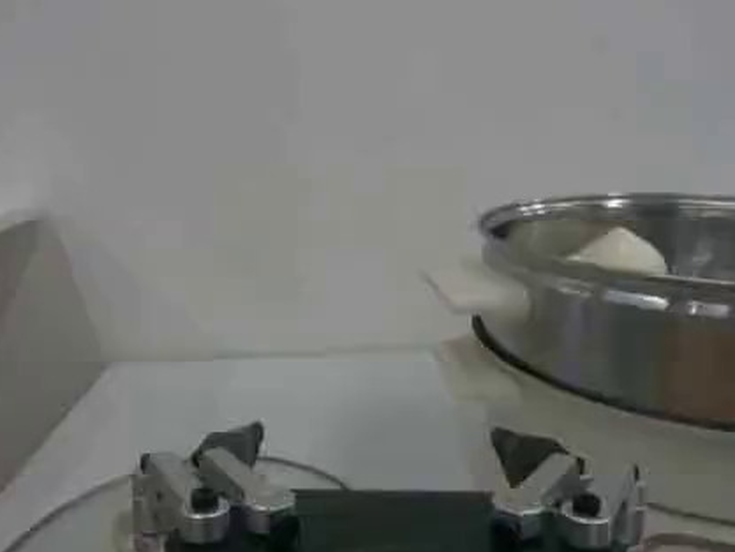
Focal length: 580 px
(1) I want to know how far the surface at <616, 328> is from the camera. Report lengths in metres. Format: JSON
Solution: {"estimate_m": 0.29}
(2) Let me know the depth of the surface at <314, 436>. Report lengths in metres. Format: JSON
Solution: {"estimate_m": 0.56}
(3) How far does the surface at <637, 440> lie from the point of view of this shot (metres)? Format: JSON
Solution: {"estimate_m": 0.30}
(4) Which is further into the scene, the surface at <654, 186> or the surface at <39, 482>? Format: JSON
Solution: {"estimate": "surface at <654, 186>"}
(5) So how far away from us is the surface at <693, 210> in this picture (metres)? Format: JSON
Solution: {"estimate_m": 0.49}
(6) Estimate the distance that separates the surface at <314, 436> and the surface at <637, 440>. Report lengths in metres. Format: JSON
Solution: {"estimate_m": 0.33}
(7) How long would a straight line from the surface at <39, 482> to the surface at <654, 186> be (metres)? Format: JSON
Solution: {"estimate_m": 0.72}
